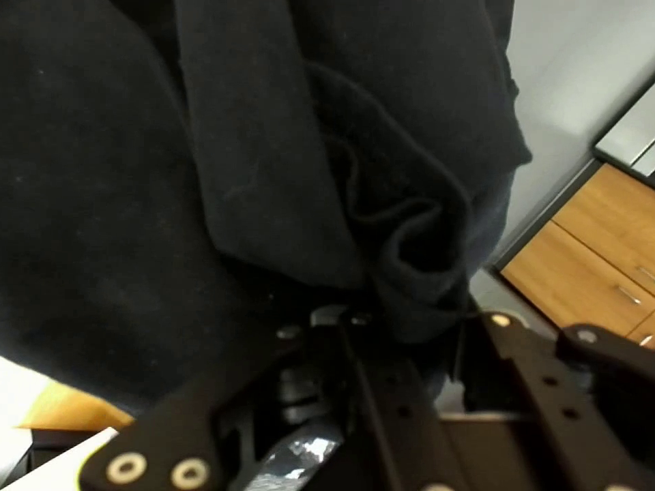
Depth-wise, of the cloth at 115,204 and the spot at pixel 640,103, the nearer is the cloth at 115,204.
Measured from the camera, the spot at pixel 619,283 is 196.1cm away.
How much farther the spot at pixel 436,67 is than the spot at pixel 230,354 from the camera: 4.0cm.
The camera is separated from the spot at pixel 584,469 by 7.3cm.
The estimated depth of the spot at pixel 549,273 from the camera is 215.0cm.
